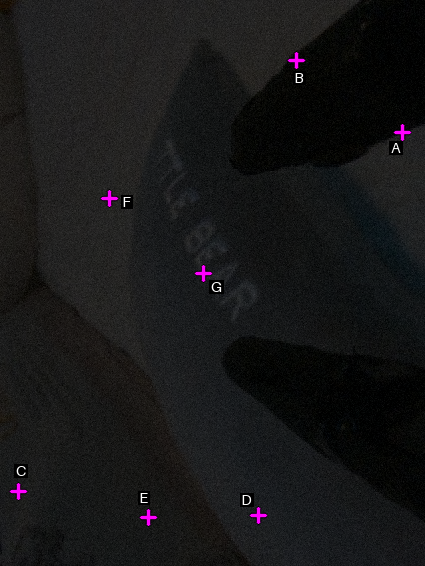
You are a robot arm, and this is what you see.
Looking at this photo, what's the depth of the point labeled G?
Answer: It's 206 millimeters away.
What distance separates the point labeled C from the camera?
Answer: The point labeled C sits about 459 millimeters away.
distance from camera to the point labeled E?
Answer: It's about 424 millimeters away.
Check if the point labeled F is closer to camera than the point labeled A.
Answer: No
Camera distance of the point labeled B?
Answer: Around 69 millimeters.
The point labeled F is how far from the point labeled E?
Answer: ~480 millimeters
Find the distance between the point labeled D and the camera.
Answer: About 204 millimeters.
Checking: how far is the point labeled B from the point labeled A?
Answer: Straight line: 27 millimeters.
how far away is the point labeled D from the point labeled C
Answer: Roughly 395 millimeters in a straight line.
